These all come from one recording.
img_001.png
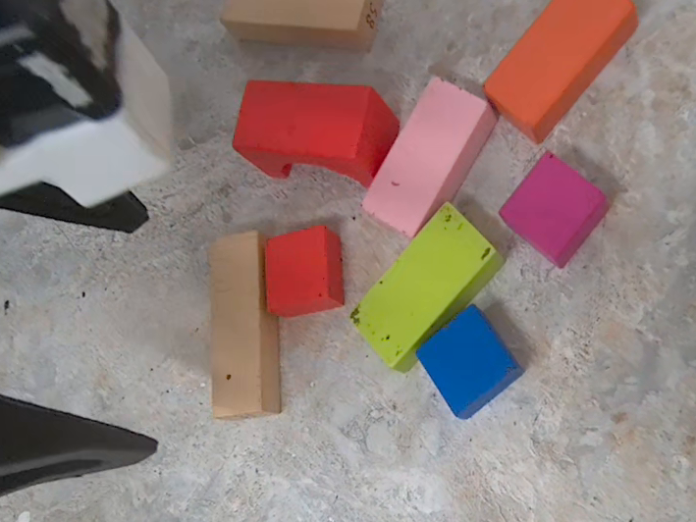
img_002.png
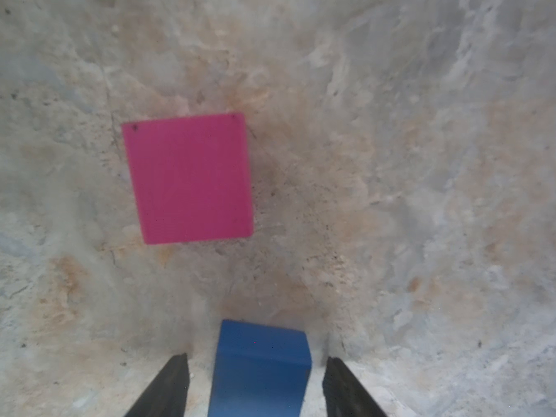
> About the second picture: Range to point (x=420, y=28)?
3.0 inches.
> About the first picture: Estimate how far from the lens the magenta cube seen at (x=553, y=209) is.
9.7 inches.
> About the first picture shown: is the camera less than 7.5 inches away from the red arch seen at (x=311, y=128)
No.
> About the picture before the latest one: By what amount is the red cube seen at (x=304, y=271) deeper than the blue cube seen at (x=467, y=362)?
1.8 inches.
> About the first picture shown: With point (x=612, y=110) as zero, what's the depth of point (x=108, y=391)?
3.2 inches.
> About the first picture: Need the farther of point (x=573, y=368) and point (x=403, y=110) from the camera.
Point (x=403, y=110).
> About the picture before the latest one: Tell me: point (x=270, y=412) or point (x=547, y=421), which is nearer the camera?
Point (x=547, y=421).
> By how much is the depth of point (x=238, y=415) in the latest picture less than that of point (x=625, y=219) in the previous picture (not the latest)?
6.2 inches.
